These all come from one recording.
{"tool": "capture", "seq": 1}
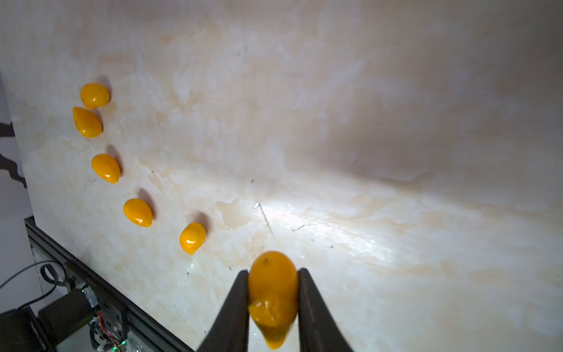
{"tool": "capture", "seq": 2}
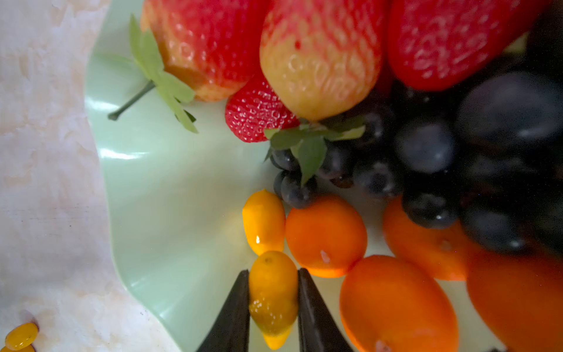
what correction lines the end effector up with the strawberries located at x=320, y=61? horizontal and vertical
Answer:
right by 14 millimeters, up by 88 millimeters
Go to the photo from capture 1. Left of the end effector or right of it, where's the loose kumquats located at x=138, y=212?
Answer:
left
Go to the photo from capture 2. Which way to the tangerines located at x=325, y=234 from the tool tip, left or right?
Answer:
right
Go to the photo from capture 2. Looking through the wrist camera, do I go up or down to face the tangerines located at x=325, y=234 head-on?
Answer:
up
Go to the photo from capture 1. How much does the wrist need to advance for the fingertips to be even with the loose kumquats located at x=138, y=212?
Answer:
about 128 millimeters
